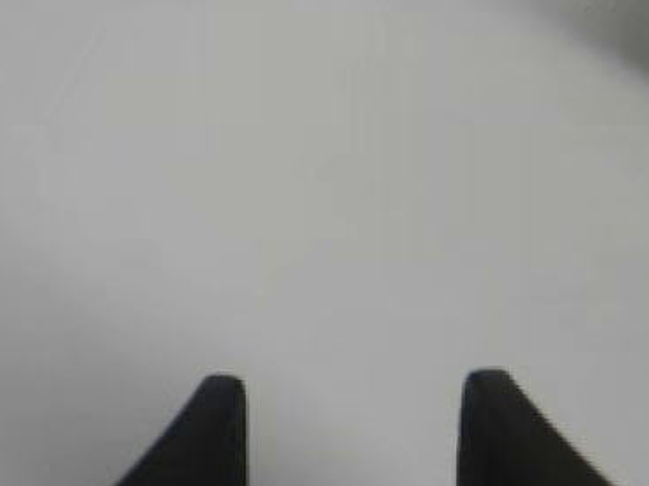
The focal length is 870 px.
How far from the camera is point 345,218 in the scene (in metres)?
0.286

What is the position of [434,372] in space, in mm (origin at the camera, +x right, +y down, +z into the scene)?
(32, 38, 261)

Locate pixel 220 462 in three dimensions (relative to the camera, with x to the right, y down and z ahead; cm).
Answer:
(-1.1, 2.4, 9.8)

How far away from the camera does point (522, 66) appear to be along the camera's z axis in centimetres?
29.9

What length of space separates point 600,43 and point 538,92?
0.097 feet

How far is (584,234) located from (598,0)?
9.2 centimetres

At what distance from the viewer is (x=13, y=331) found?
11.40 inches

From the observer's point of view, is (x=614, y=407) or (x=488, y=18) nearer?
(x=614, y=407)

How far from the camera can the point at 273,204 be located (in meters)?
0.292

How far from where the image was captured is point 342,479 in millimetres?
253

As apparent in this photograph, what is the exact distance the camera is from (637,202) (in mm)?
272

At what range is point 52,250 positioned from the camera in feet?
0.980

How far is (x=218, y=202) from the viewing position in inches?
11.65

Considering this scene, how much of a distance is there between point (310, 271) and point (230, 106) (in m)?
0.072

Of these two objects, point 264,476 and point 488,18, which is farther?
point 488,18

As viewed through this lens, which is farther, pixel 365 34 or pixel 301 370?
pixel 365 34

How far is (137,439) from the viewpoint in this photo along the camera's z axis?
10.57 inches

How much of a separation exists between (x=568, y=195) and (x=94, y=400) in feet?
0.532

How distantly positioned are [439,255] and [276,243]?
0.175ft

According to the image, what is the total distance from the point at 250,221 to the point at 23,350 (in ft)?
0.273

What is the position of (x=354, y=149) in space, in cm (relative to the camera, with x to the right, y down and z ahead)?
(1.0, -3.2, 29.6)
